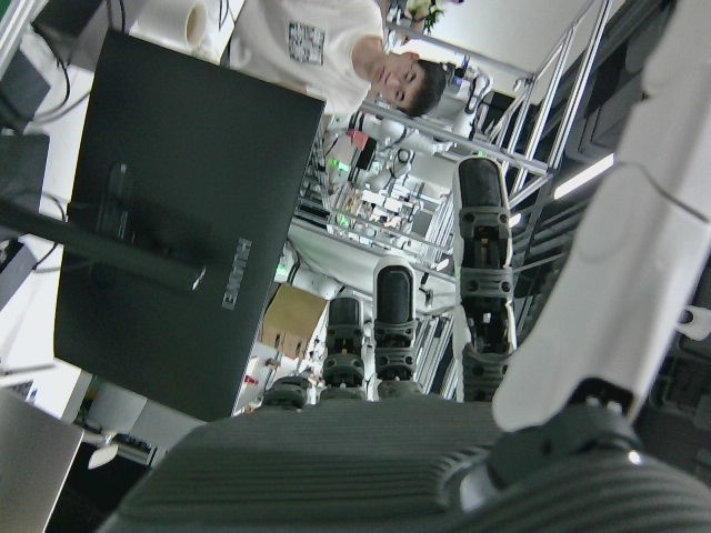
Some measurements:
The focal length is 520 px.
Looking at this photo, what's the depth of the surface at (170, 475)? 10.0 cm or so.
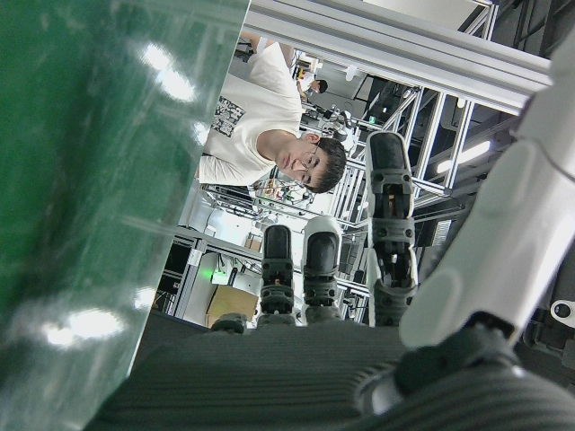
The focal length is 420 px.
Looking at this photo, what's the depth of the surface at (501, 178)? 8.8 cm or so.
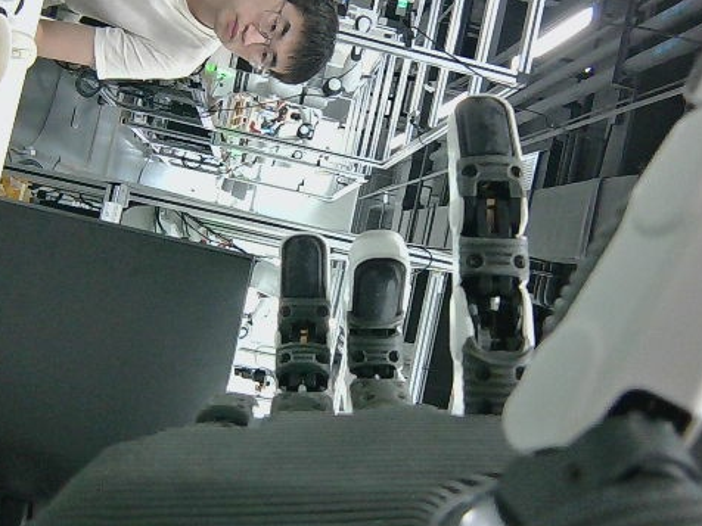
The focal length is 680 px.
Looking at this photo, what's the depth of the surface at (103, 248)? 51.0 cm or so.
